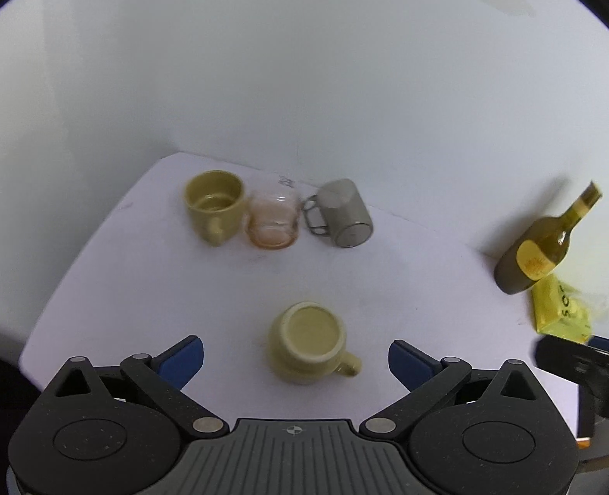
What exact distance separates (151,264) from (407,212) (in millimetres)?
431

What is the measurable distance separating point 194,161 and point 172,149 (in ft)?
0.293

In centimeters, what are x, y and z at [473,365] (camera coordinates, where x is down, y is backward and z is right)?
(16.6, -35.1, 25.1)

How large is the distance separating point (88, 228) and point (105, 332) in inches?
28.00

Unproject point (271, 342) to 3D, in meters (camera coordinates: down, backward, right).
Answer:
(0.106, -0.312, -0.036)

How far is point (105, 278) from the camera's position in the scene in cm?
34.9

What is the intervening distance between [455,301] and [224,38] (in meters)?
0.559

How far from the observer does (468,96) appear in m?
0.328

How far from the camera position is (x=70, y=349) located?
0.906ft

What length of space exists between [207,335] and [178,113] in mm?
425

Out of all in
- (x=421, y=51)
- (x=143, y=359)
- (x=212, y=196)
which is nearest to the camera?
(x=143, y=359)

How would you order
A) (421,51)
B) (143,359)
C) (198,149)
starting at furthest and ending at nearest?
(198,149)
(421,51)
(143,359)

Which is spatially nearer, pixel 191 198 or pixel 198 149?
pixel 191 198

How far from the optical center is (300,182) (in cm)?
52.4

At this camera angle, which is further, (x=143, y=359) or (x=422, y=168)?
(x=422, y=168)

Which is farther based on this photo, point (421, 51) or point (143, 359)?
point (421, 51)

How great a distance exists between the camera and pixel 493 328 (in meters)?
0.395

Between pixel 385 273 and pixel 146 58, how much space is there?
22.69 inches

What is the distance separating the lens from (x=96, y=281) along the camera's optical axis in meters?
0.343

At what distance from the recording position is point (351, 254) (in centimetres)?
43.9

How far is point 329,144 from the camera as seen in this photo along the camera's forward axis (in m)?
0.469

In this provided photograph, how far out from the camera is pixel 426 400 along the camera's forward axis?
0.069 m

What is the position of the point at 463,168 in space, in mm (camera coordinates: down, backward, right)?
(-133, -412, 256)
